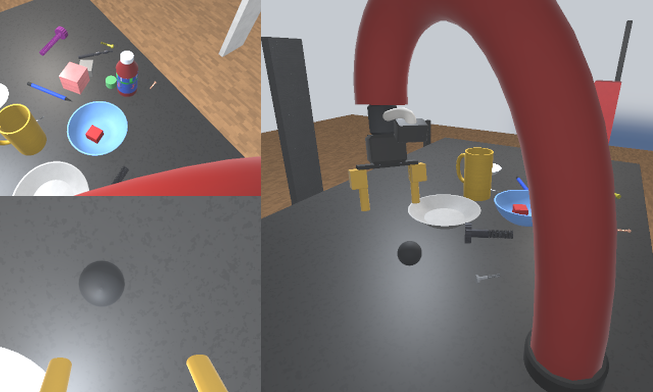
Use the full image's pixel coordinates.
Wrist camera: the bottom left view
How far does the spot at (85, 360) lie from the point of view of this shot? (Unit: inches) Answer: The spot at (85, 360) sits about 9.3 inches away.
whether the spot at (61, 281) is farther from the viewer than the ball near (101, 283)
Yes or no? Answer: yes
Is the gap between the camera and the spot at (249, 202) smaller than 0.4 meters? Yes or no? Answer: yes
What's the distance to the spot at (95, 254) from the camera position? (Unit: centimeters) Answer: It's 21.0 centimeters away.
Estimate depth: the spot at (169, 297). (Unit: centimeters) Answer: About 22.8 centimeters from the camera.
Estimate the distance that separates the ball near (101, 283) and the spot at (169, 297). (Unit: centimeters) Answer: I get 7.8 centimeters.
